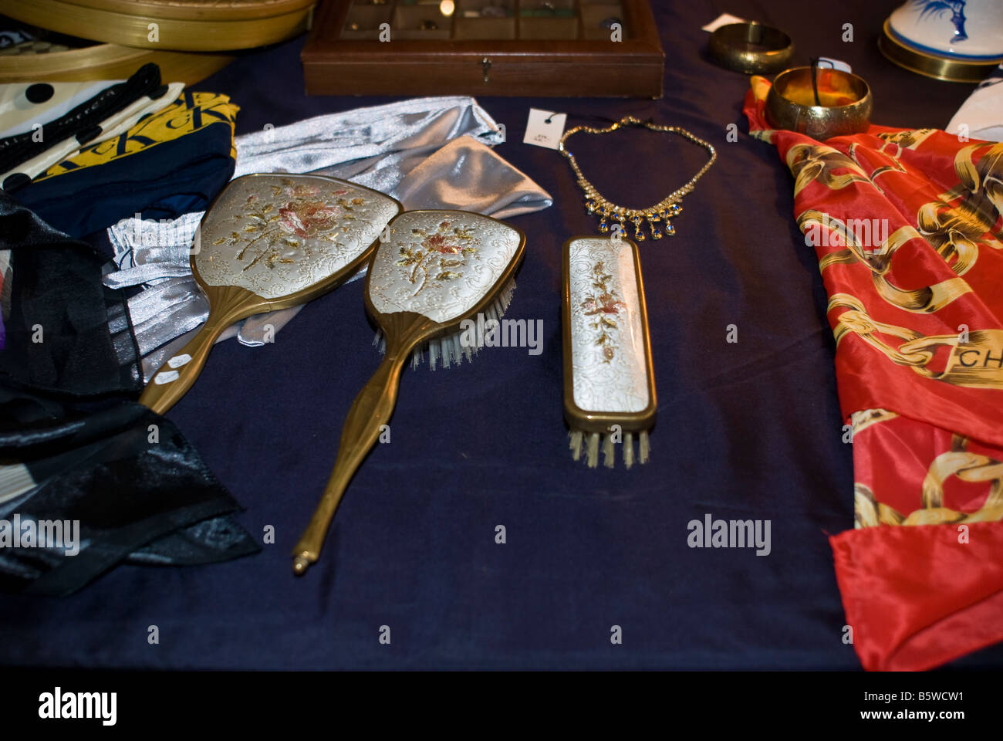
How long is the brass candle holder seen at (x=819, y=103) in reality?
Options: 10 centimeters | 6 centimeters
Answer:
10 centimeters
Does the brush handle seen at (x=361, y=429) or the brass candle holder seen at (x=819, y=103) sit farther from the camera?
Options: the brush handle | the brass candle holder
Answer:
the brass candle holder
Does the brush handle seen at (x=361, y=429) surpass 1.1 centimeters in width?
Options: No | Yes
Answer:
Yes
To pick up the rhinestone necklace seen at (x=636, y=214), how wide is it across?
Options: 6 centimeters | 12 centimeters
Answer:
12 centimeters
